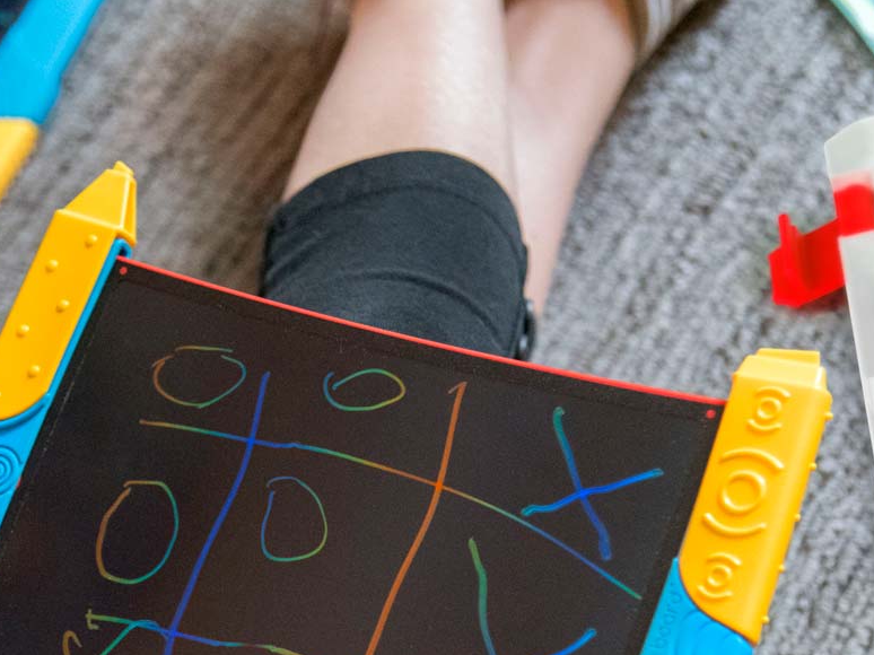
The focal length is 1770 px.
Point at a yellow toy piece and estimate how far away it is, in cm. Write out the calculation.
Pixel: (755, 487)
Opposite edges: (718, 621), (793, 350)
Span in the image = sqrt((793 - 718)**2 + (621 - 350)**2) = 281 px
True span ~ 8.5 cm
Depth = focal length * true span / span in the image = 1770 * 8.5 / 281 = 53.5 cm
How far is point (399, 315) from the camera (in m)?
0.59
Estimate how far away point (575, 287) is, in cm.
75.8
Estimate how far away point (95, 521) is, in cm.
55.3
